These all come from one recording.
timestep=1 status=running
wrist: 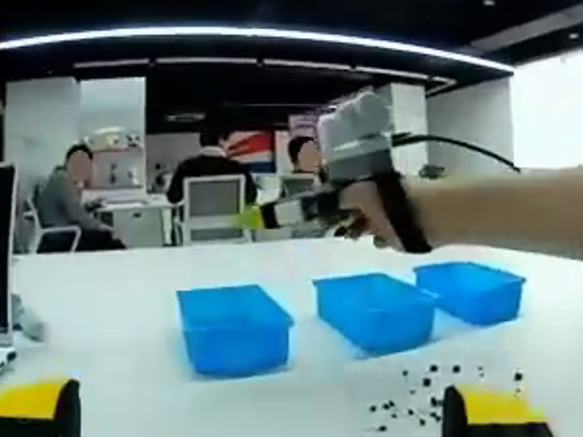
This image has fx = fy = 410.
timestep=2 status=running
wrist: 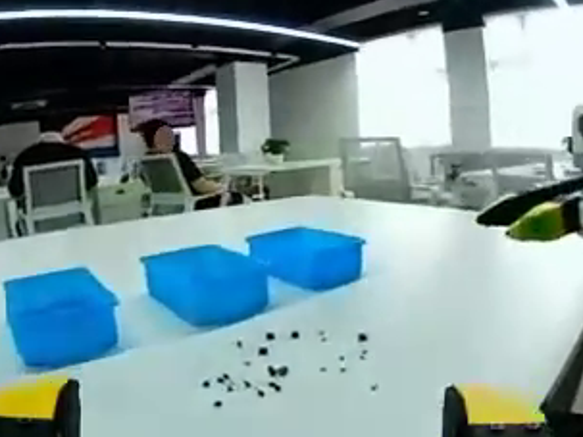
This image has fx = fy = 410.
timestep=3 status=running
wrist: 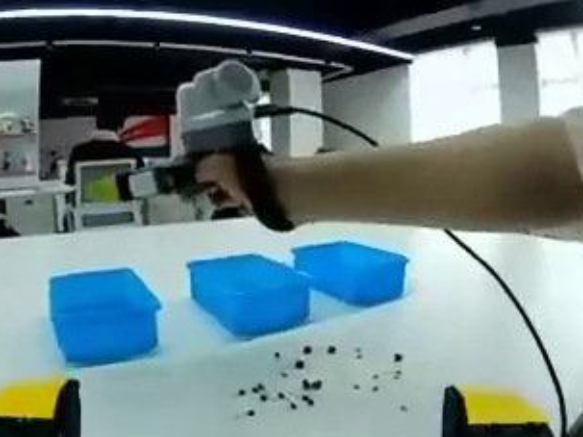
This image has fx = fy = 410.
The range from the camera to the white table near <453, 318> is 0.50 metres.
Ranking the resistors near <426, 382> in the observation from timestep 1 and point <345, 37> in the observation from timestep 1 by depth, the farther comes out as point <345, 37> in the observation from timestep 1.
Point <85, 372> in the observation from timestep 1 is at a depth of 0.39 metres.
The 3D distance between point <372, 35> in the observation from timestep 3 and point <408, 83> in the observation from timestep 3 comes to 0.81 metres.
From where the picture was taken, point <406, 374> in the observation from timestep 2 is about 0.33 metres away.
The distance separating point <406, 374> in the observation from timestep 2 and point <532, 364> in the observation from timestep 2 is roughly 0.12 metres.
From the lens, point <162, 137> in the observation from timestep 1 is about 4.52 metres away.
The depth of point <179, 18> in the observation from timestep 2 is 3.69 metres.
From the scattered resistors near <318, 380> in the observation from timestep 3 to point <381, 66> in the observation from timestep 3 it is 5.36 metres.
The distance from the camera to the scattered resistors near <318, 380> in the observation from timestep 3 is 0.35 metres.
